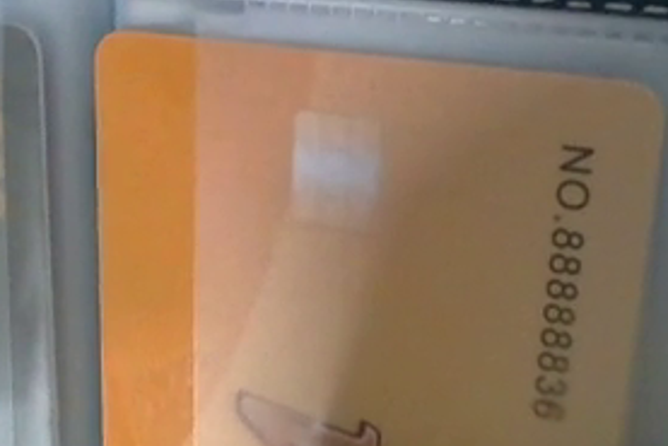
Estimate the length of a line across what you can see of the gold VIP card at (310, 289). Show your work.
True span ~ 5.5 cm
Endpoints: (104, 280), (639, 304)
Span in the image = sqrt((639 - 104)**2 + (304 - 280)**2) = 536 px
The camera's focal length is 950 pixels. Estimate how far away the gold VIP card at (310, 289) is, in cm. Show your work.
Depth = focal length * true span / span in the image = 950 * 5.5 / 536 = 9.7 cm
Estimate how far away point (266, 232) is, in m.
0.095
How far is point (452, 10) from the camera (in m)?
0.087
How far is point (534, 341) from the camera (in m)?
0.089
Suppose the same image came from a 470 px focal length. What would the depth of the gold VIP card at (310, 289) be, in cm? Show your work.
Depth = focal length * true span / span in the image = 470 * 5.5 / 536 = 4.8 cm
